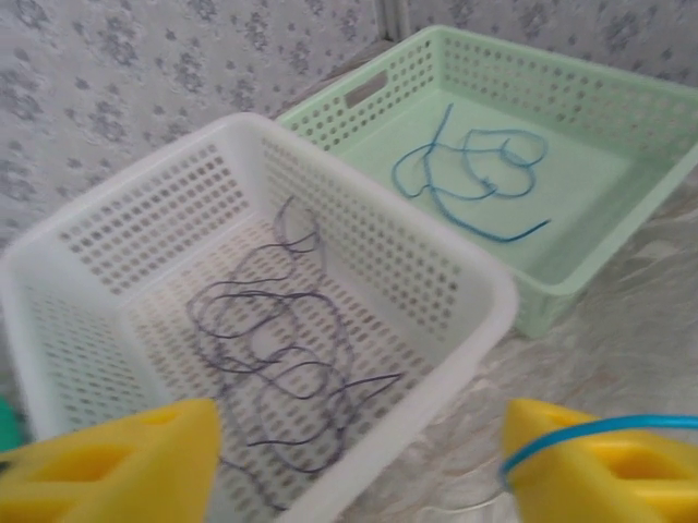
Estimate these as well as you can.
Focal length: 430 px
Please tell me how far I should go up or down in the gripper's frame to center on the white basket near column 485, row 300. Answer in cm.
down 6.0
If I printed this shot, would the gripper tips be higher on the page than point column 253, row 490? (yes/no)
yes
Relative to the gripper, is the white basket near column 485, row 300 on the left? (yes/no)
no
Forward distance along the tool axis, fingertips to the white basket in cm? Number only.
15.4
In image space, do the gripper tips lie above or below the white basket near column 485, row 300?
below
